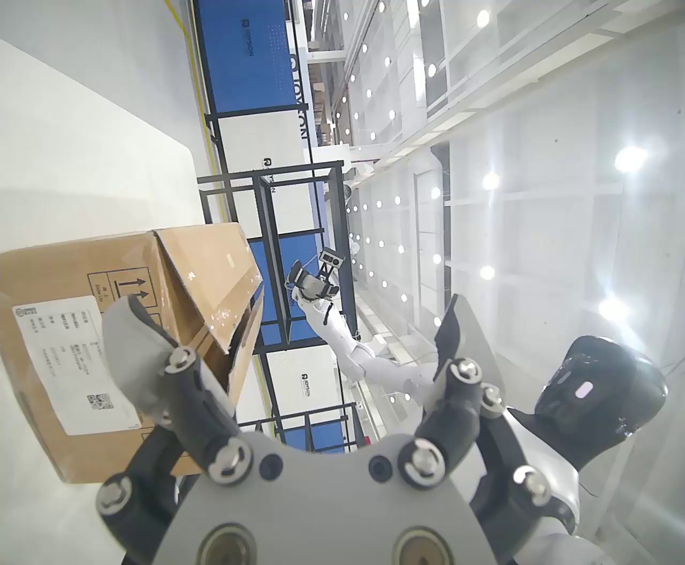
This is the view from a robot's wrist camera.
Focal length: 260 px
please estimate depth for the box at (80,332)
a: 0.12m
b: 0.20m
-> b
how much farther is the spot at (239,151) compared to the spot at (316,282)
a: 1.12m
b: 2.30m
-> b
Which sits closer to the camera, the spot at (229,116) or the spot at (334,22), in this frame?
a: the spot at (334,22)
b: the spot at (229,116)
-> b
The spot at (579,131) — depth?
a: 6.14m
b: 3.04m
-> b
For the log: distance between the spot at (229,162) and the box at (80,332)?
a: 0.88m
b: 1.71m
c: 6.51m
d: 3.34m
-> d
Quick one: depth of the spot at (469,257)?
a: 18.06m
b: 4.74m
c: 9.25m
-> b
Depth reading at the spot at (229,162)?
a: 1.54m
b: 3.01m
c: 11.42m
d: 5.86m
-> b
